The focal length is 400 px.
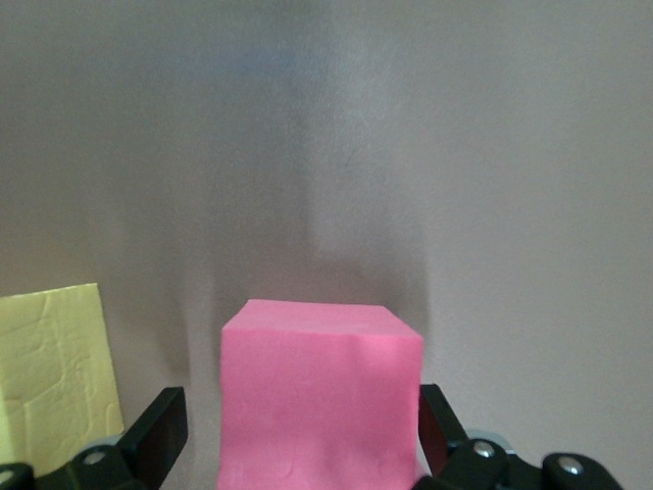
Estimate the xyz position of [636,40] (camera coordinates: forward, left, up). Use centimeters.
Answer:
(18.0, -14.1, 9.5)

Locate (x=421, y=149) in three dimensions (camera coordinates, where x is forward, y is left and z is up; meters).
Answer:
(0.174, -0.041, 0.043)

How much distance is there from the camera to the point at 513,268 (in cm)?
17.8

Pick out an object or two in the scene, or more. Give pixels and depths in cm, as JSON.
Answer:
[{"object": "yellow block", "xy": [56, 356], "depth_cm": 13.4}, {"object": "end pink block", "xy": [319, 404], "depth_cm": 11.5}]

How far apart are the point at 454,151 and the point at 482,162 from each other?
14mm

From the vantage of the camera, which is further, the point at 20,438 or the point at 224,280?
the point at 224,280

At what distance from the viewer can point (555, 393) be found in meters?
0.180

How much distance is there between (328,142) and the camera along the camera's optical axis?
0.563 feet

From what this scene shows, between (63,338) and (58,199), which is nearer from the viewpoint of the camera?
(63,338)

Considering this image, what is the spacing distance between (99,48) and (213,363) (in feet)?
0.465

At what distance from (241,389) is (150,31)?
5.95 inches

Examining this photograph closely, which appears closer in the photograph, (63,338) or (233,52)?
(63,338)

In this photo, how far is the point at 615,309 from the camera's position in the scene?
18.2 centimetres

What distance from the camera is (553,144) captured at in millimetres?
178

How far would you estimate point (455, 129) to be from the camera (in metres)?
0.175

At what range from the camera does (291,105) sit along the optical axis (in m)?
0.170

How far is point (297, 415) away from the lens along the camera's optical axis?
4.50 inches
